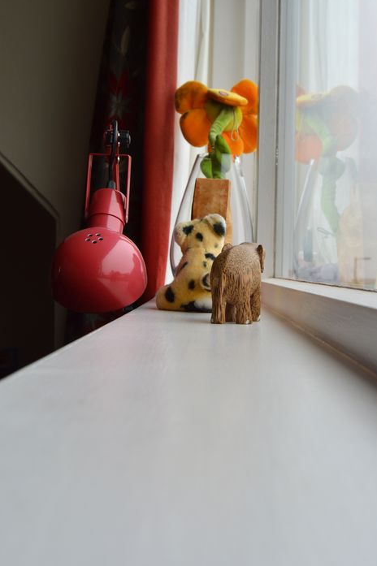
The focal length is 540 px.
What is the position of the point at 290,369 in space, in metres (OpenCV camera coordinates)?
(0.07, 0.06, 0.39)

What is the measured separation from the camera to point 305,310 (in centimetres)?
59

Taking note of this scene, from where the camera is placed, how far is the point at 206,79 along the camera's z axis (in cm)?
194

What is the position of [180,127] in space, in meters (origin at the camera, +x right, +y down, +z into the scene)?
(-0.02, -0.41, 1.39)

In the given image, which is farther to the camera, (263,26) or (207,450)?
(263,26)

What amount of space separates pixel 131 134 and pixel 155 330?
1.07 m

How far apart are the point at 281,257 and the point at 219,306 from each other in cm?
52

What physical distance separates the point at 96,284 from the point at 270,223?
441mm

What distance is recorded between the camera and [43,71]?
190cm

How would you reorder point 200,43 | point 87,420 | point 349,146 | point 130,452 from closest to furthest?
point 130,452, point 87,420, point 349,146, point 200,43

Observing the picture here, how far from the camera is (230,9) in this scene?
1.92 metres

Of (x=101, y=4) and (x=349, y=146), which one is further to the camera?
(x=101, y=4)

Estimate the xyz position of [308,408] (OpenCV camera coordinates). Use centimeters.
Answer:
(6, 7, 29)

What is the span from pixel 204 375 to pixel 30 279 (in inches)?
77.7

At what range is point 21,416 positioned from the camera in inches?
11.0

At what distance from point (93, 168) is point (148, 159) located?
0.26 m

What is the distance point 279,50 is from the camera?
3.94 feet

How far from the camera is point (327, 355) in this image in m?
0.45

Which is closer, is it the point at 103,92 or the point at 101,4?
the point at 103,92

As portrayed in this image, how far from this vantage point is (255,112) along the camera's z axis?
1.34 metres

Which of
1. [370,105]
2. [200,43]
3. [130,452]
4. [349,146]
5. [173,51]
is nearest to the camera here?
[130,452]

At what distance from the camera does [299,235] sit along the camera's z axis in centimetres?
99

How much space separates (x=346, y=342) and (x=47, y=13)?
6.23 ft
